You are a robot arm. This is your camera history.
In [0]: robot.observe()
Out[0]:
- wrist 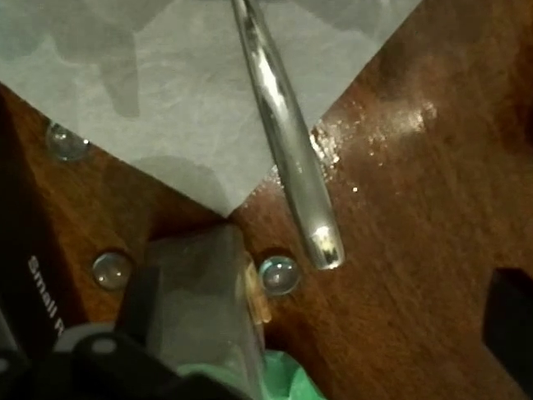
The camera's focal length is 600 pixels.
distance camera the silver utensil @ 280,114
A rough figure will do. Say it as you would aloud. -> twenty-three centimetres
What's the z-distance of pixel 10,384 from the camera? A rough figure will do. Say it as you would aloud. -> ten centimetres
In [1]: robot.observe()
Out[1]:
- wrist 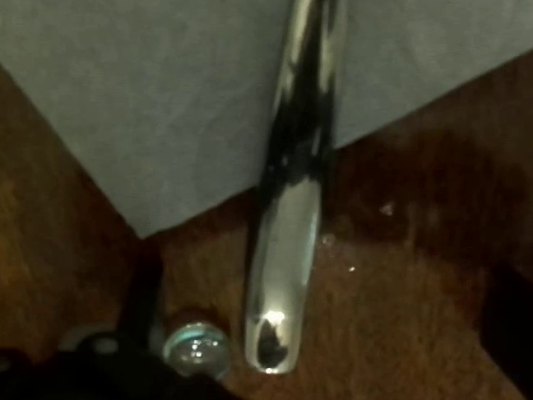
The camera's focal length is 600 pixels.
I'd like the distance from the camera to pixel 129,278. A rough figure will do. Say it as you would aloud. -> fifteen centimetres
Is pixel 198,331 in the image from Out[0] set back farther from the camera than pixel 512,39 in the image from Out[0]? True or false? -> false
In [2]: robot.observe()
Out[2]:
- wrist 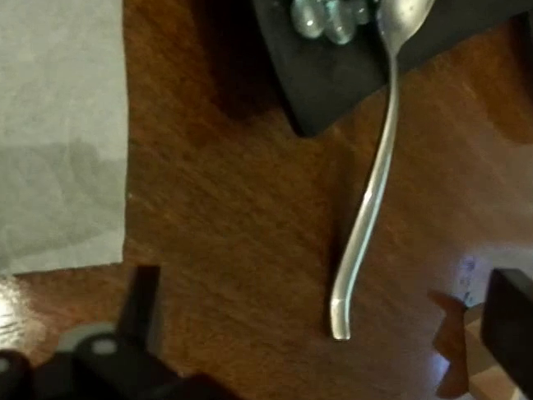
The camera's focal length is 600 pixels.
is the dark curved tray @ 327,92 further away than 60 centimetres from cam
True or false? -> false
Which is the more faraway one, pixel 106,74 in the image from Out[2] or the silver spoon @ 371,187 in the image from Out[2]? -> the silver spoon @ 371,187 in the image from Out[2]
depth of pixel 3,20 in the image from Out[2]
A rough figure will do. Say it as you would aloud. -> eighteen centimetres
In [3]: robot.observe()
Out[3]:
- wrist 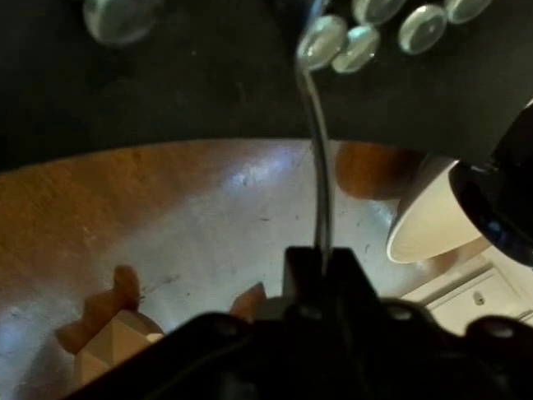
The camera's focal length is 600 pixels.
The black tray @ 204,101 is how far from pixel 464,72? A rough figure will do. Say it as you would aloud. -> eleven centimetres
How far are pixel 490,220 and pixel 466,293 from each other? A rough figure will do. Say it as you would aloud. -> one hundred seventy-four centimetres
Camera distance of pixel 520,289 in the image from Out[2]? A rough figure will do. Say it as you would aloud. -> fifteen centimetres
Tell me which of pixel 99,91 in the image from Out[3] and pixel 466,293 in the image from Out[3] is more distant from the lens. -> pixel 466,293 in the image from Out[3]
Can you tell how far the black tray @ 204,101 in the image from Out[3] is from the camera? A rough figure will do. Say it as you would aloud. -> nineteen centimetres
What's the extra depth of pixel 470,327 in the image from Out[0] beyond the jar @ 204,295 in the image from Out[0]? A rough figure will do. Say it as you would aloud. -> eight centimetres
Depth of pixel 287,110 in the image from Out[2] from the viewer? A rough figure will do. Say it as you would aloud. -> twenty-three centimetres
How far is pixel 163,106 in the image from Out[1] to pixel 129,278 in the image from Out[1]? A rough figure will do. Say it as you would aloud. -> five centimetres
